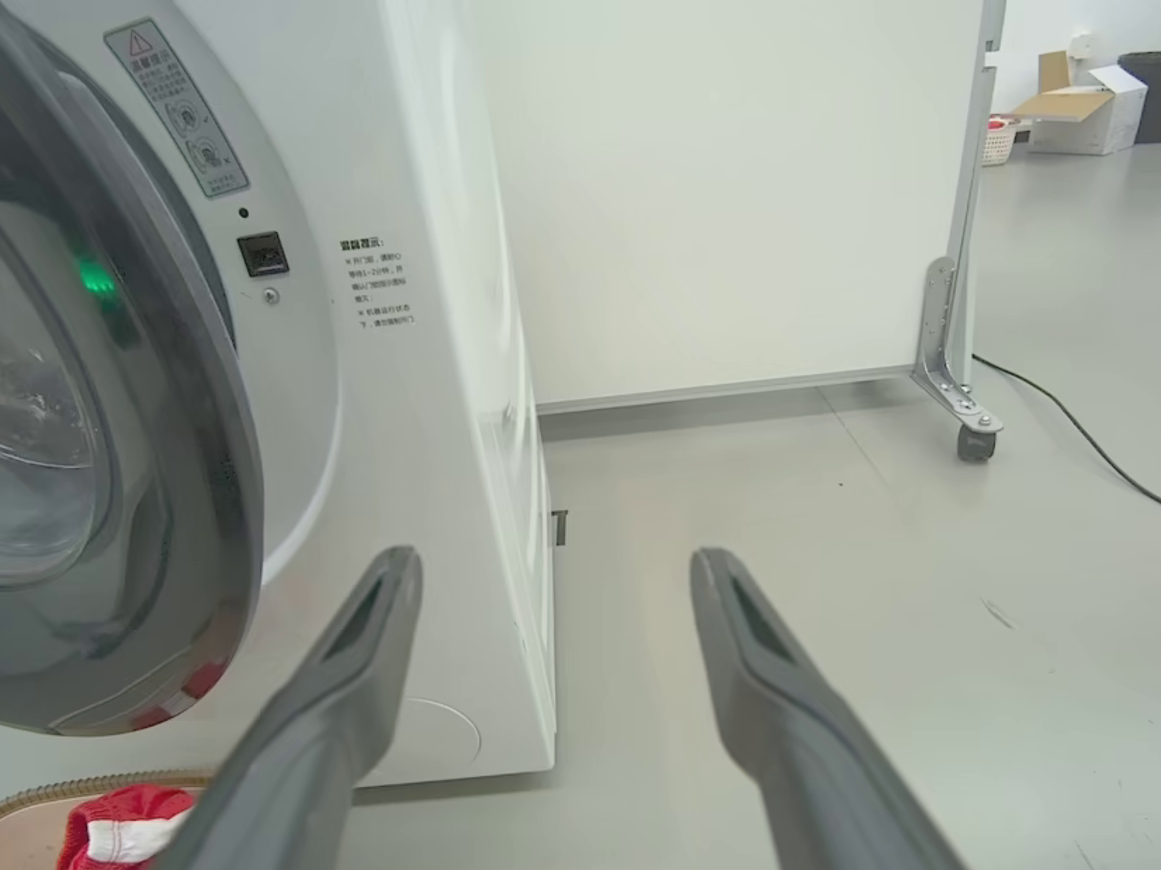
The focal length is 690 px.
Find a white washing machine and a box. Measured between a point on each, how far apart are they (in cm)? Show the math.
White washing machine: at (158, 388), depth ~ 27.0 cm
Box: at (1082, 117), depth ~ 222.3 cm
Offset across the image ~ 236.5 cm
Depth offset = 222.3 - 27.0 = 195.3 cm
Distance = sqrt(offset across the image**2 + depth offset**2) = sqrt(236.5**2 + 195.3**2) = 306.7 cm
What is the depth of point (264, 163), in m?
0.316
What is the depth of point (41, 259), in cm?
24.9
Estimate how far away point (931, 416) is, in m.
1.002
